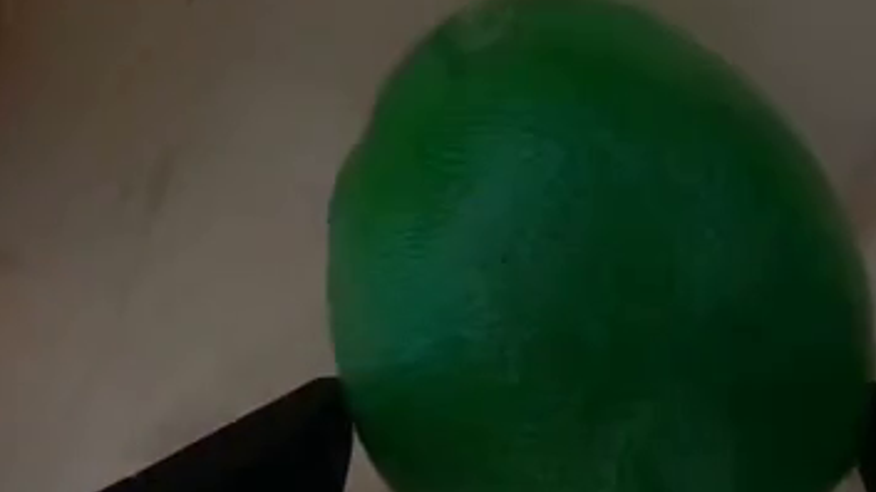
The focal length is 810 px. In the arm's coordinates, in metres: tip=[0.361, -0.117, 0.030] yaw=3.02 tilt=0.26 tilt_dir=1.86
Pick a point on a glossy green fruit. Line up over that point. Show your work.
Glossy green fruit: at (594, 334)
Where the gripper would land: (613, 420)
Offset right in the picture ~ -0.005 m
Offset up in the picture ~ 0.023 m
Picture right, in the arm's axes = (cos(yaw), sin(yaw)) = (cos(3.02), sin(3.02)) = (-0.993, 0.121)
Picture up, in the arm's axes = (-sin(yaw), cos(yaw)) = (-0.121, -0.993)
Move = offset right * picture right + offset up * picture up = -0.005 * (-0.993, 0.121) + 0.023 * (-0.121, -0.993) = (0.002, -0.023) m
Goal = tip + move = (0.361, -0.117) + (0.002, -0.023) = (0.363, -0.140) m
Distance to move = sqrt(0.002**2 + (-0.023)**2) = 0.023 m
Lined up to begin with (within 0.02 m)? 0.023 >= 0.02, so no
